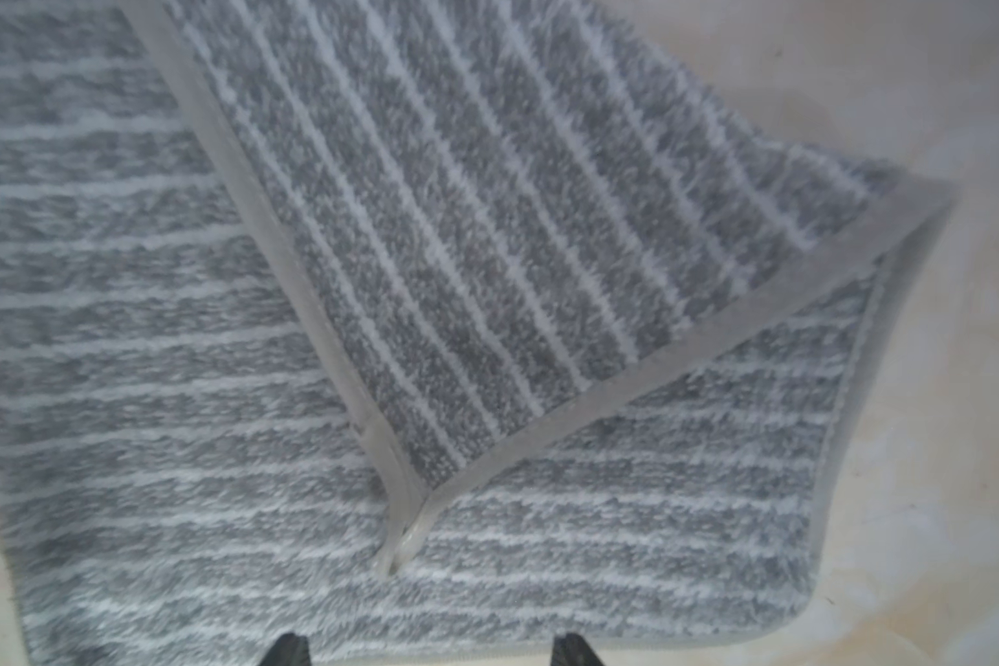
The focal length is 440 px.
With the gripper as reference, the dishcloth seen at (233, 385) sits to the left.
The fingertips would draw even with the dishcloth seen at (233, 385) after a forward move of 4.6 cm.
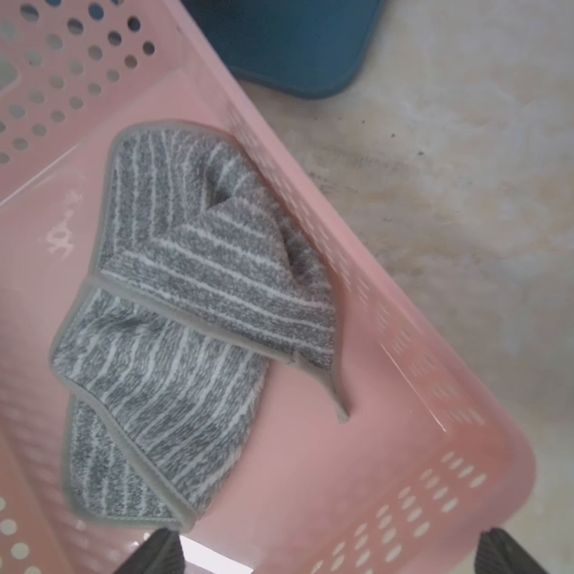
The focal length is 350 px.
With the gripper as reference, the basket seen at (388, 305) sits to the right.
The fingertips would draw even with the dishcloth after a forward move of 12.0 cm.
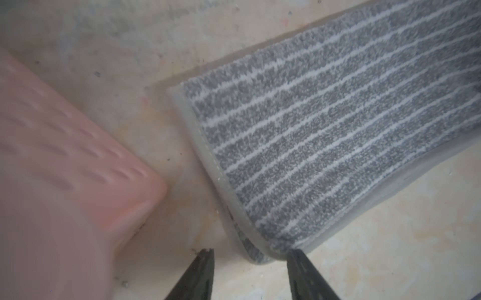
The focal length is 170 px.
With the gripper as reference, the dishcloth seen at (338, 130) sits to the right.
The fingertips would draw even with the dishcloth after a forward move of 4.6 cm.
